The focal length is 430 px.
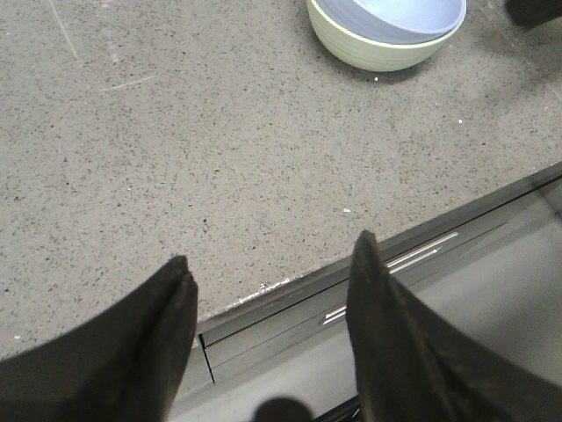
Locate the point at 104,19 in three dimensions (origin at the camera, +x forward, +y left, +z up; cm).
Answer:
(38.3, 15.6, 15.1)

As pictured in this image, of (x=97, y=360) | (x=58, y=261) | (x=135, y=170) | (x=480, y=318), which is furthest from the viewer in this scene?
(x=480, y=318)

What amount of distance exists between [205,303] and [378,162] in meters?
0.171

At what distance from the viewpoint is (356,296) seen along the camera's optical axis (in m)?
0.113

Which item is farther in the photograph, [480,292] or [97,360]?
[480,292]

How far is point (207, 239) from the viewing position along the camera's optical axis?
299 mm

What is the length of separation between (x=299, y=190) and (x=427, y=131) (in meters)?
0.125

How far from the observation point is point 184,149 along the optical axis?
33.1 cm

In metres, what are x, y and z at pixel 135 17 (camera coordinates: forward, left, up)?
(0.388, 0.131, 0.156)

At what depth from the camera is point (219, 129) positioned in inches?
13.47

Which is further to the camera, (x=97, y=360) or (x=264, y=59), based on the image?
(x=264, y=59)

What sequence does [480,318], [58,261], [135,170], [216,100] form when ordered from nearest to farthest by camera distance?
[58,261] < [135,170] < [216,100] < [480,318]

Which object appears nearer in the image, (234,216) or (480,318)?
(234,216)

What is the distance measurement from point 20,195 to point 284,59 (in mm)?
235

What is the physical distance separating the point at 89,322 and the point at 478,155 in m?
0.344

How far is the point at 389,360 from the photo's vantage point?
0.295ft

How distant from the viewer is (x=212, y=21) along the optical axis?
1.298ft

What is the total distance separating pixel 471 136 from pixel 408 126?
0.053m

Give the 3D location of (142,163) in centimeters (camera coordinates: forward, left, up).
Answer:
(32.1, 10.3, 2.1)

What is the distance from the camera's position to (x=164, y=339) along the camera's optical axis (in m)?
0.090

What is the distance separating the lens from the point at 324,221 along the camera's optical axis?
0.314 meters

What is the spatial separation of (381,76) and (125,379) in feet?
1.174

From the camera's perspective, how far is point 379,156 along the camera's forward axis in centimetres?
34.6
